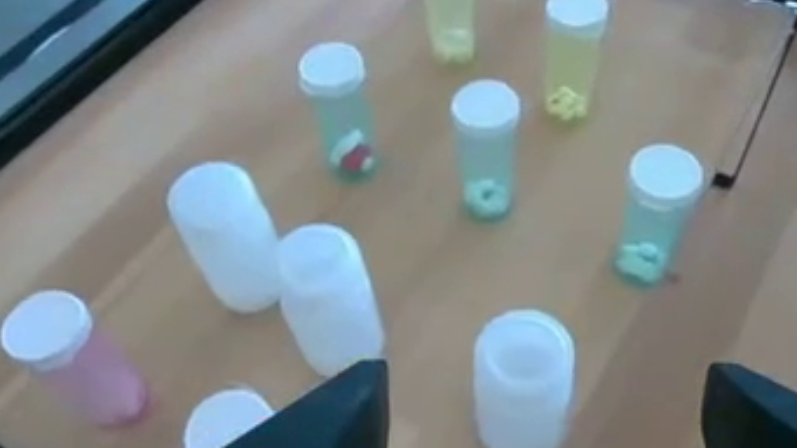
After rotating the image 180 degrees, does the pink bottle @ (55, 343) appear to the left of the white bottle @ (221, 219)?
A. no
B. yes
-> A.
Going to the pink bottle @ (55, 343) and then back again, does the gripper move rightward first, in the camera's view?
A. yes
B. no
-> B.
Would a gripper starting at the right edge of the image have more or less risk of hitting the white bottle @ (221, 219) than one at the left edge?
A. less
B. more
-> A.
